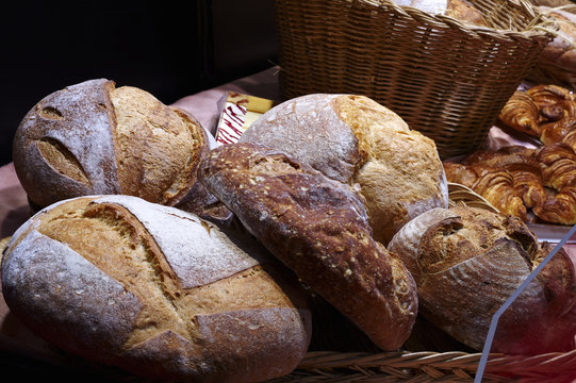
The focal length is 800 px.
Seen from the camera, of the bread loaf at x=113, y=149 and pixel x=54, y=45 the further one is pixel x=54, y=45.
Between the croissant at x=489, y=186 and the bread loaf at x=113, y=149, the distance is 57.5 cm.
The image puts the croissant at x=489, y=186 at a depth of 116.5 cm.
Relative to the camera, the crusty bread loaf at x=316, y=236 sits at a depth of 71.0 cm.
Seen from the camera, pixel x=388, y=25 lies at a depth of 109.2 cm.
